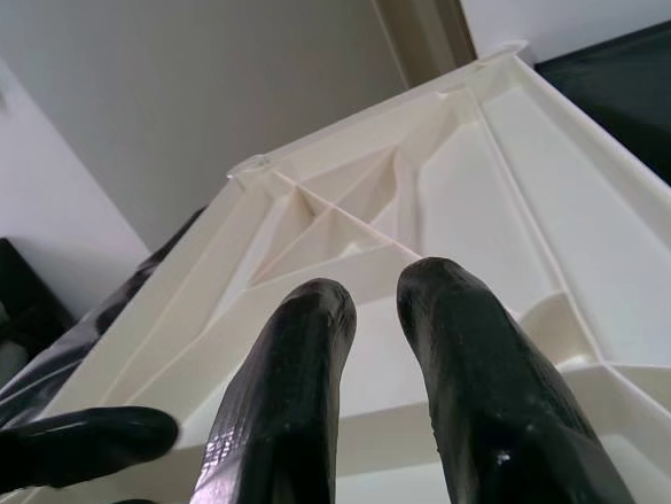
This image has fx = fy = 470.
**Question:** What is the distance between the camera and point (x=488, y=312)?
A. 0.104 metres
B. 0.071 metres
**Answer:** B. 0.071 metres

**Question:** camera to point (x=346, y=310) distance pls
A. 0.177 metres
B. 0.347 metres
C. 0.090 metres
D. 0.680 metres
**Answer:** C. 0.090 metres

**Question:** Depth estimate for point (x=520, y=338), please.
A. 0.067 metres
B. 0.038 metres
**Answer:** A. 0.067 metres

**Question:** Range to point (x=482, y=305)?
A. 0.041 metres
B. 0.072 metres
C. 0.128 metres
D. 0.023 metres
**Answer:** B. 0.072 metres

